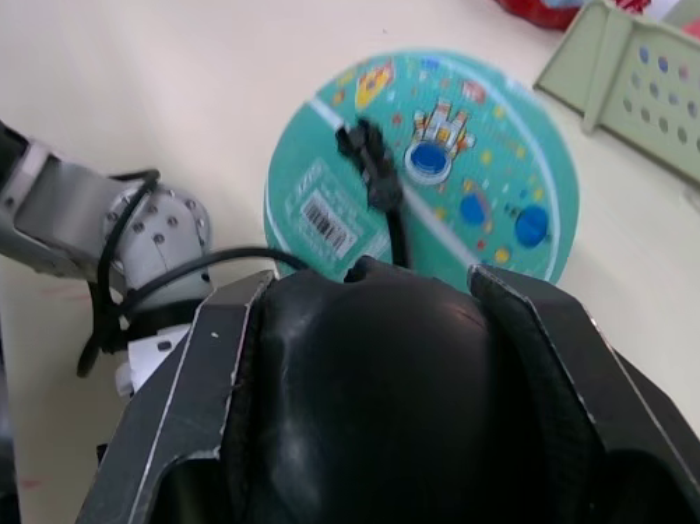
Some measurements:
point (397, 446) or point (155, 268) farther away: point (155, 268)
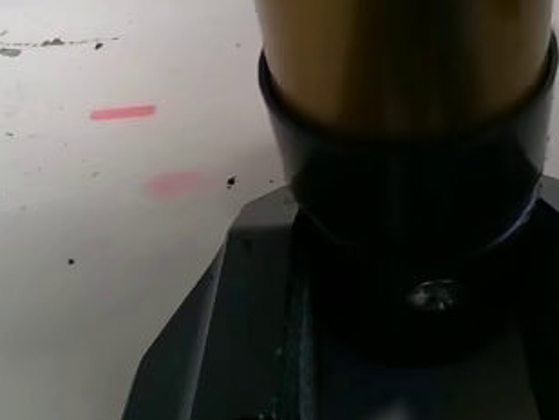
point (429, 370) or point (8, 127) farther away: point (8, 127)
